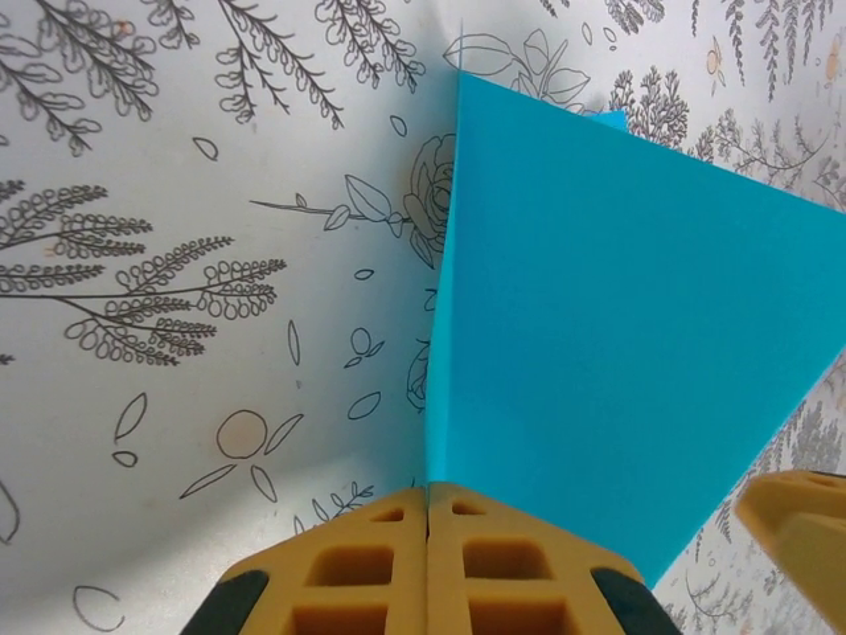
Question: How should the TCP move vertically in its camera image, up or down, to point straight at the blue paper @ (641,307)?
Answer: up

Question: Do you need to move left to be aligned with the blue paper @ (641,307)?
Answer: No

Question: how far ahead along the gripper direction is the blue paper @ (641,307)
(in centimeters) Digits only.
Answer: 2.7

